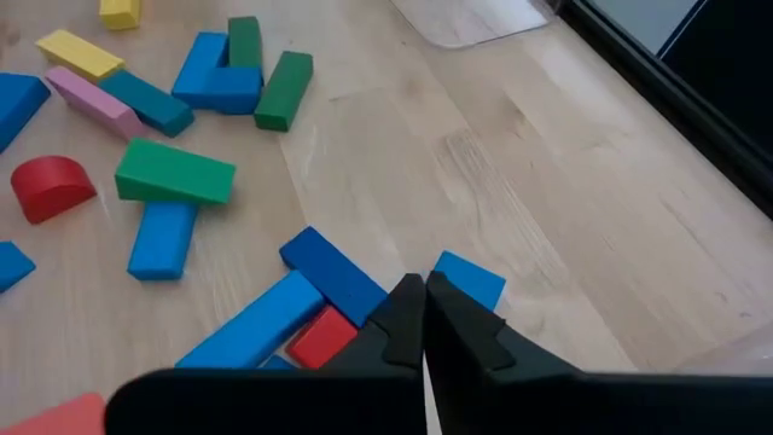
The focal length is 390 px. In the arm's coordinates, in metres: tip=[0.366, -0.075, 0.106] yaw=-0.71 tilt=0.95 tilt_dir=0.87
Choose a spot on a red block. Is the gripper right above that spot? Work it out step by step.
Red block: pixel (329, 332)
Spot straight below the gripper: (409, 378)
Offset right in the picture ≈ -0.040 m
Offset up in the picture ≈ 0.016 m
Picture right, in the arm's axes = (cos(yaw), sin(yaw)) = (cos(-0.71), sin(-0.71)) = (0.758, -0.652)
Picture up, in the arm's axes = (-sin(yaw), cos(yaw)) = (0.652, 0.758)
Move = offset right × picture right + offset up × picture up = -0.040 × (0.758, -0.652) + 0.016 × (0.652, 0.758) = (-0.020, 0.038) m
New position = tip + move = (0.366, -0.075) + (-0.020, 0.038) = (0.346, -0.037) m
Length of the move = √((-0.020)² + 0.038²) = 0.043 m
Lined up (within 0.02 m)? 0.043 ≥ 0.02, so no
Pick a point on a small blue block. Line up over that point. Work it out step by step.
Small blue block: pixel (160, 253)
Spot straight below the gripper: (409, 378)
Offset right in the picture ≈ -0.139 m
Offset up in the picture ≈ 0.059 m
Picture right, in the arm's axes = (cos(yaw), sin(yaw)) = (cos(-0.71), sin(-0.71)) = (0.758, -0.652)
Picture up, in the arm's axes = (-sin(yaw), cos(yaw)) = (0.652, 0.758)
Move = offset right × picture right + offset up × picture up = -0.139 × (0.758, -0.652) + 0.059 × (0.652, 0.758) = (-0.067, 0.135) m
New position = tip + move = (0.366, -0.075) + (-0.067, 0.135) = (0.299, 0.060) m
Length of the move = √((-0.067)² + 0.135²) = 0.151 m
Lined up to begin with (within 0.02 m)? 0.151 ≥ 0.02, so no
